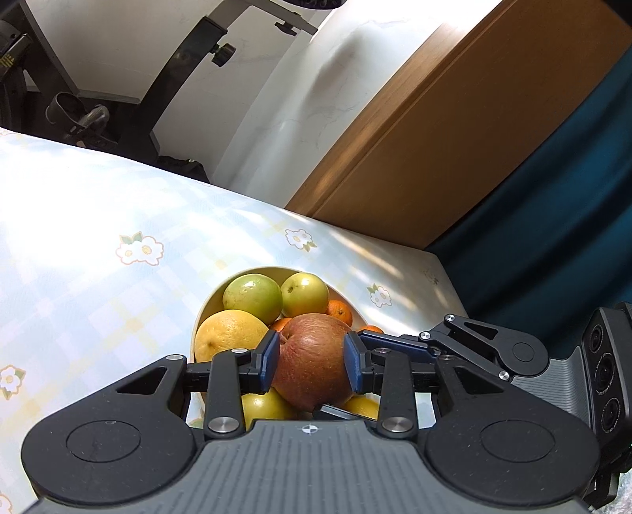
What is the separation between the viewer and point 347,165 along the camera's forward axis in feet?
1.308

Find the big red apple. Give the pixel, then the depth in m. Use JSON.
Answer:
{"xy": [312, 362], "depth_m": 0.170}

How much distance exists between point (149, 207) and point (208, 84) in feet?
2.259

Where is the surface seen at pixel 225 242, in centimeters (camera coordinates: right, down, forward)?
(-9.0, -2.8, 30.0)

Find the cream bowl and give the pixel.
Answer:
[205,312]

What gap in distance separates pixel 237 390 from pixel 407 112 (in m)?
0.378

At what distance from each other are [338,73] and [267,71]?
1.311ft

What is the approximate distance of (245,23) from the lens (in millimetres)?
598

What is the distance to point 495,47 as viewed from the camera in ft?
0.807

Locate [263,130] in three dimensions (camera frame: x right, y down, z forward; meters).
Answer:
(-0.125, -0.361, 0.707)

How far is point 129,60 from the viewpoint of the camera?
1.860 feet

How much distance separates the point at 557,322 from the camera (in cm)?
44.5

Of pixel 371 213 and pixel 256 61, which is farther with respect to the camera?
pixel 256 61

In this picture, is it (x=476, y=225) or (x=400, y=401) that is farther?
(x=476, y=225)

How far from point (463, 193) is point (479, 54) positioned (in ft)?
0.938

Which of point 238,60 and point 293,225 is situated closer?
point 293,225

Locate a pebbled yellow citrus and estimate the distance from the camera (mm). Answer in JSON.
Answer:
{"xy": [227, 336], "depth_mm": 177}

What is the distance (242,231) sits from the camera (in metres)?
0.326

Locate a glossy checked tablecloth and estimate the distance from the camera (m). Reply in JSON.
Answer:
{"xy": [99, 245], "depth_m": 0.208}

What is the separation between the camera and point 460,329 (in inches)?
7.40

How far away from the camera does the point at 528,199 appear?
0.491m
